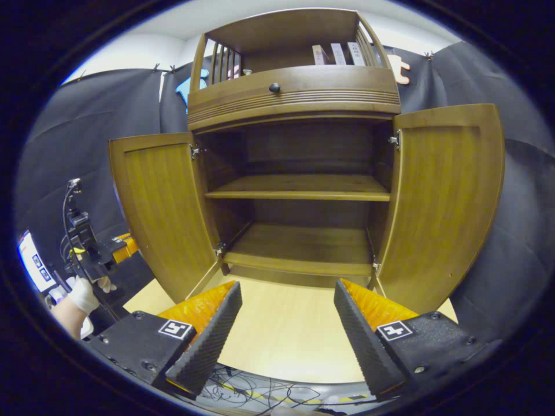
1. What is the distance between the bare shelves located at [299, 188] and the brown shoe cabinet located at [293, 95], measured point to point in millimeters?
About 282 mm
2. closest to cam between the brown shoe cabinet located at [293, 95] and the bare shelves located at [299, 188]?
The brown shoe cabinet
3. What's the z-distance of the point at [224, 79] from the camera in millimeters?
About 581 mm
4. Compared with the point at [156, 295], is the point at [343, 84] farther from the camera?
No
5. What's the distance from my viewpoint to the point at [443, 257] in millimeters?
About 185 mm
